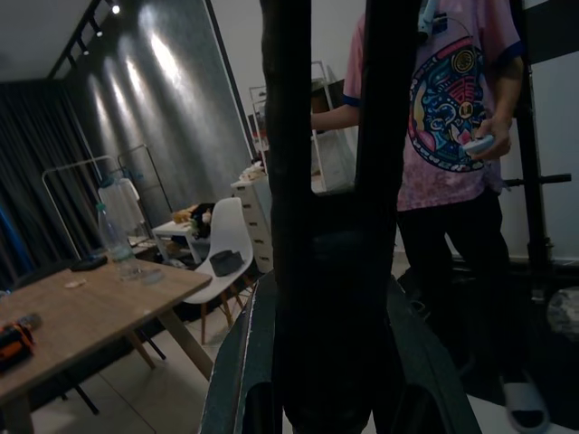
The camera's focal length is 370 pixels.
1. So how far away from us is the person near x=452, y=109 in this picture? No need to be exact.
39 in
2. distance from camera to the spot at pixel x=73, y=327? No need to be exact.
40 in
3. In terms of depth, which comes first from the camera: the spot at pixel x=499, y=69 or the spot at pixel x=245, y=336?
the spot at pixel x=245, y=336
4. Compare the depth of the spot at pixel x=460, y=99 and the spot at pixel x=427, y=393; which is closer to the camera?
the spot at pixel x=427, y=393
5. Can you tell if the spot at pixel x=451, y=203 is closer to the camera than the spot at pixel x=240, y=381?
nope
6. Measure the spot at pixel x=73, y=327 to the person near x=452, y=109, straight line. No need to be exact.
48 in
